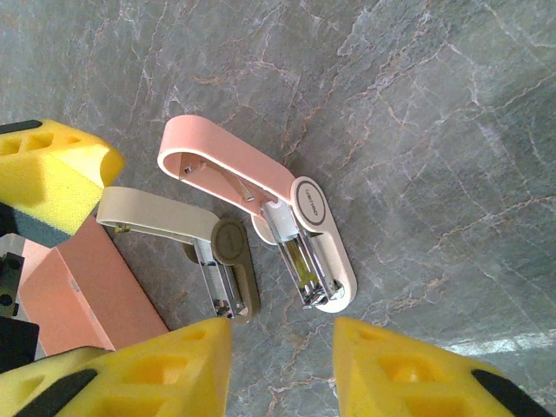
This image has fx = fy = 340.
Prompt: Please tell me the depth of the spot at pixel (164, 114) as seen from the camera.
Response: 219 mm

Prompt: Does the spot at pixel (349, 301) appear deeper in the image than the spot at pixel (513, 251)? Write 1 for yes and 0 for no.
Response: 1

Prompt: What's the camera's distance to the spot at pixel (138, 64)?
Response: 225 mm

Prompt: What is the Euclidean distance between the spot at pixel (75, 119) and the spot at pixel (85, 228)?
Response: 94 mm

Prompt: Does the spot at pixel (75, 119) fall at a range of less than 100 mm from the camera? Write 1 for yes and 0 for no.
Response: 0

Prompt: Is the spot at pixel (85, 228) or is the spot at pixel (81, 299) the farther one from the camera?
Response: the spot at pixel (81, 299)

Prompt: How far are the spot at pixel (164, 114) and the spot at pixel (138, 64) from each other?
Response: 40 mm

